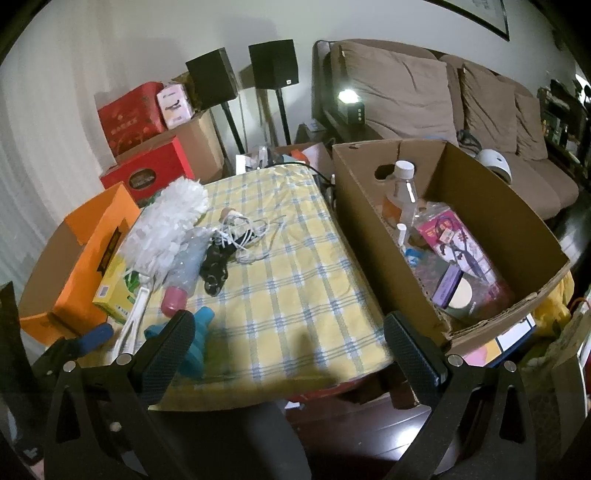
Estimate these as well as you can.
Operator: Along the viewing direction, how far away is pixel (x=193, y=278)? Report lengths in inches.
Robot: 9.6
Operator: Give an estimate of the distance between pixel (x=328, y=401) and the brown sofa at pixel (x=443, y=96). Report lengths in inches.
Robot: 52.6
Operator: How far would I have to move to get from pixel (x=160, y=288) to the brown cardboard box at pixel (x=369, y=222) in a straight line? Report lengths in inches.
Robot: 10.8
